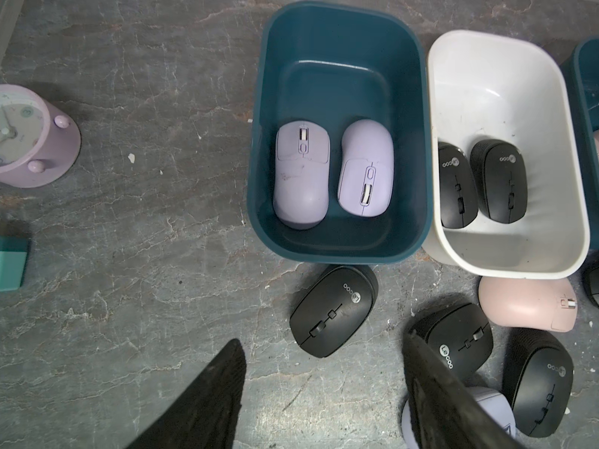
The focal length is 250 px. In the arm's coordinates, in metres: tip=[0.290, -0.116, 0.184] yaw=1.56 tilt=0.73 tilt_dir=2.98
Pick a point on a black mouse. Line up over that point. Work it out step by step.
Black mouse: at (334, 311)
Spot straight below the gripper: (304, 313)
Error right in the picture ≈ 0.028 m
Error up in the picture ≈ 0.002 m
Picture right, in the arm's axes = (cos(yaw), sin(yaw)) = (cos(1.56), sin(1.56)) = (0.011, 1.000)
Picture up, in the arm's axes = (-sin(yaw), cos(yaw)) = (-1.000, 0.011)
Move = error right · picture right + error up · picture up = 0.028 · (0.011, 1.000) + 0.002 · (-1.000, 0.011) = (-0.002, 0.028) m
Goal = tip + move = (0.290, -0.116) + (-0.002, 0.028) = (0.288, -0.088) m
Distance to move = √((-0.002)² + 0.028²) = 0.028 m
Lined up already (within 0.02 m)? 0.028 ≥ 0.02, so no
